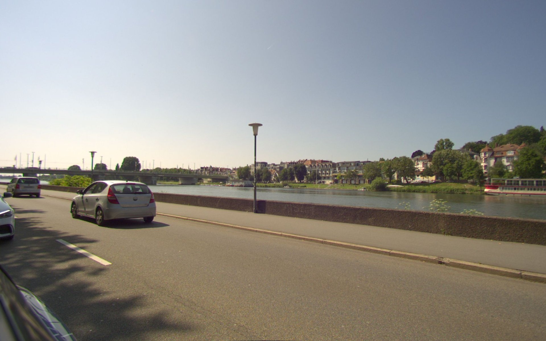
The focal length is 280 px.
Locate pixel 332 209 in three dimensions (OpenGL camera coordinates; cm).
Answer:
(232, -141, -1031)

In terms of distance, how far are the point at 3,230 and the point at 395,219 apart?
1042 centimetres

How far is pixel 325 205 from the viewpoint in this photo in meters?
10.8

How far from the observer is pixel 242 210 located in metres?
13.3

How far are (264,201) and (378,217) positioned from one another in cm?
491

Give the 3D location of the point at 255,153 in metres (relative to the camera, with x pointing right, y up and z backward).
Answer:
(-0.59, 0.69, -12.84)

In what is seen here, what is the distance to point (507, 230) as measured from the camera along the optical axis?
7122 millimetres

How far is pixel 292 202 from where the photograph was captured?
38.7 ft

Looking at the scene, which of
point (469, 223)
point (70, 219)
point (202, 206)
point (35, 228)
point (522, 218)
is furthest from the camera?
point (202, 206)

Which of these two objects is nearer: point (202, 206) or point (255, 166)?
point (255, 166)

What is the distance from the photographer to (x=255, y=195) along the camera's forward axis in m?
12.7

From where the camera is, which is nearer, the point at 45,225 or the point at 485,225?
the point at 485,225

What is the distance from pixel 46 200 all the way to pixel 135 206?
1807cm

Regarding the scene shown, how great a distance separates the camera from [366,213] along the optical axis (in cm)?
946

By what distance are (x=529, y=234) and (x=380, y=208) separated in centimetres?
369

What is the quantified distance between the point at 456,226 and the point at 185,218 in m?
9.22

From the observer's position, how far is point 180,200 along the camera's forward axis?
16766 millimetres

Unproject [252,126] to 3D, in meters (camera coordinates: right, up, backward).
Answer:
(-0.75, 1.92, -12.86)

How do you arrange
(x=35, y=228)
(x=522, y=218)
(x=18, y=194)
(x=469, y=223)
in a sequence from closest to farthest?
(x=522, y=218) < (x=469, y=223) < (x=35, y=228) < (x=18, y=194)

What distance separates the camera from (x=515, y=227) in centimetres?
701

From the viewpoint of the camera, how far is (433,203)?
9510 millimetres

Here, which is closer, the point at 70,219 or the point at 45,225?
the point at 45,225

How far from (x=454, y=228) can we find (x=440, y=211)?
1.52 m
